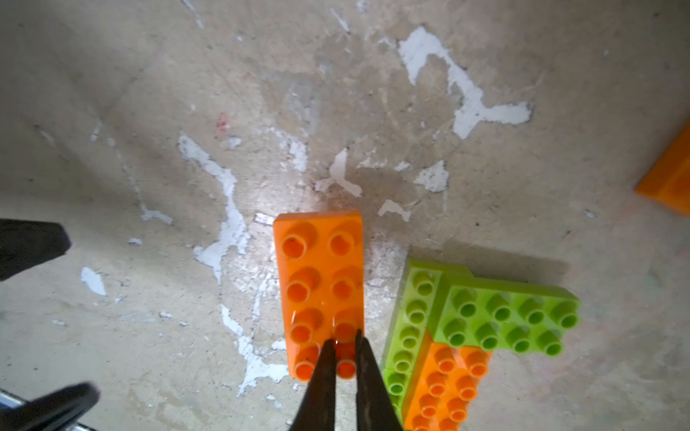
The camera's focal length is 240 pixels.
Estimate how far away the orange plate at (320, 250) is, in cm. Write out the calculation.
Real size ≈ 3.0 cm
Opposite edges: (281, 298), (363, 294)
Apparent size = √((363 − 281)² + (298 − 294)²) = 82 px
Depth = focal length × real size ÷ apparent size = 240 × 3.0 ÷ 82 = 8.8 cm
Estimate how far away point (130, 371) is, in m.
0.16
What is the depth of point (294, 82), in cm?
10.1
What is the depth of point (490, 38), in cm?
9.5
